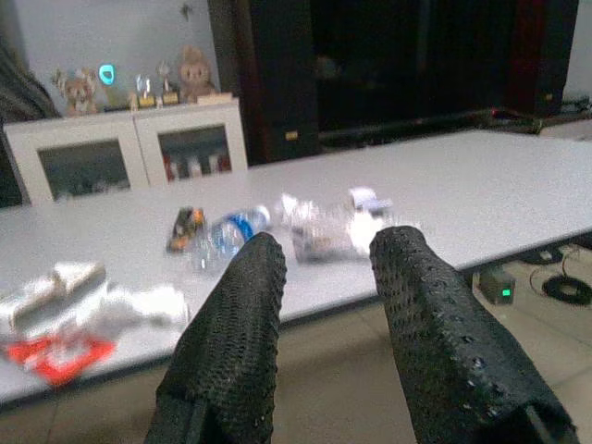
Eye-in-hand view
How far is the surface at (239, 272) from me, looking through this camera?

roughly 0.077 meters

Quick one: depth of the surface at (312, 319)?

roughly 0.372 meters

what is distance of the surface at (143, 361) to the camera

roughly 0.322 meters

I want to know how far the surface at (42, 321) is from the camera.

roughly 0.368 meters

